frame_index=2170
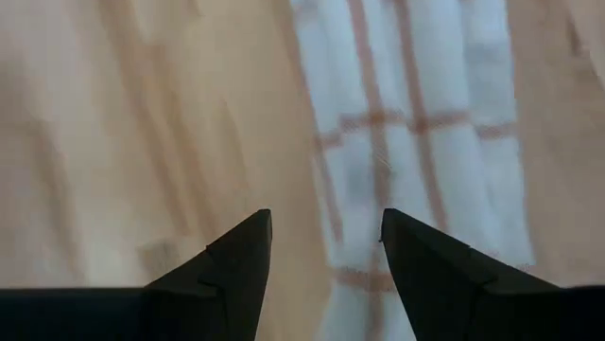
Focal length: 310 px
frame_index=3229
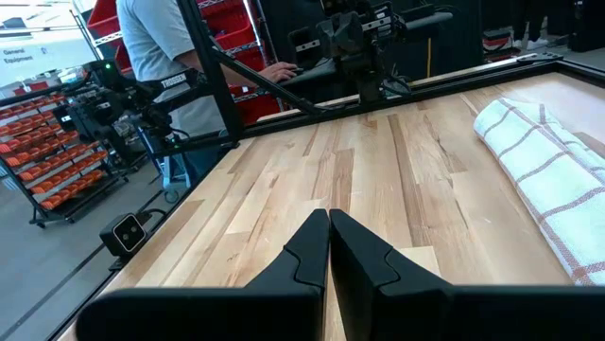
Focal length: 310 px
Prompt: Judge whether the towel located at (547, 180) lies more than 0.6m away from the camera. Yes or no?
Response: no

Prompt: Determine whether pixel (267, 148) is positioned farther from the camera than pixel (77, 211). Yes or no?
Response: no

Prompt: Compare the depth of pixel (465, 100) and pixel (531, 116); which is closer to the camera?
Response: pixel (531, 116)

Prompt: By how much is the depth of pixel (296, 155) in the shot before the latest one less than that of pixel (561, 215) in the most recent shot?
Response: 0.086m

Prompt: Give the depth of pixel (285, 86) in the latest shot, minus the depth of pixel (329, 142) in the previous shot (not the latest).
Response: 1.067m

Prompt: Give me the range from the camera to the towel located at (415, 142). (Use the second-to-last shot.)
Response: ~0.158m

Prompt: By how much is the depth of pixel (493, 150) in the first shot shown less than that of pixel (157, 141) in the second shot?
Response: 0.733m

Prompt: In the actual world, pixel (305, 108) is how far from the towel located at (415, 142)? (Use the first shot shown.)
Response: ~0.061m

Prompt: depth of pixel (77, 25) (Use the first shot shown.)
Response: ~0.208m

